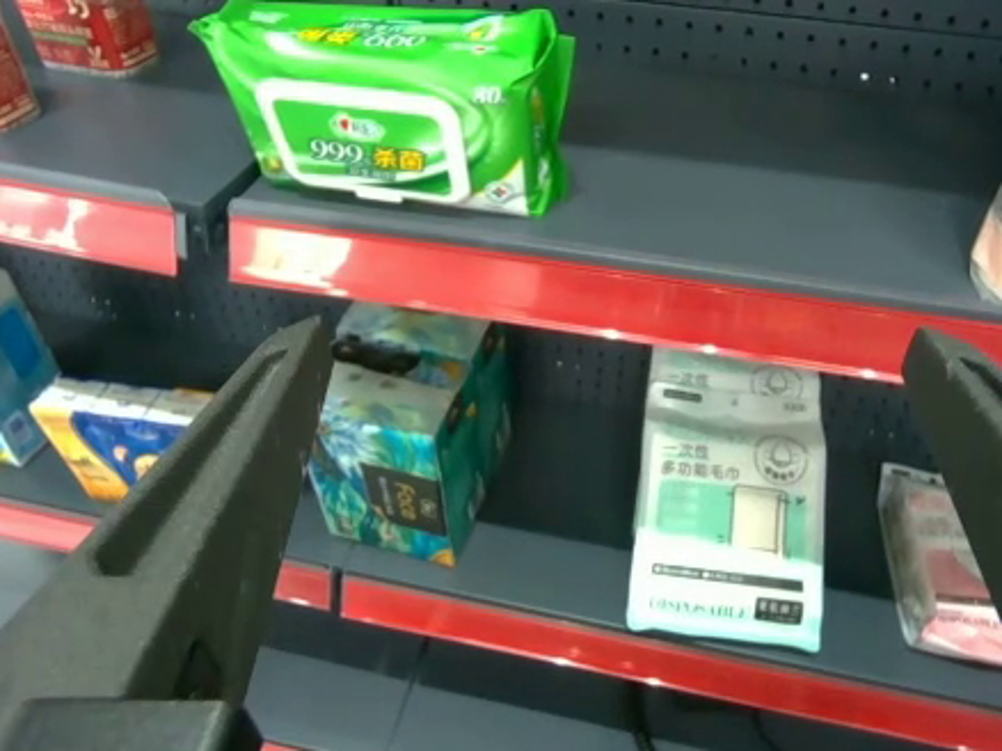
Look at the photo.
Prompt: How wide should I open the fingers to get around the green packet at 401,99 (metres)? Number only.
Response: 0.101

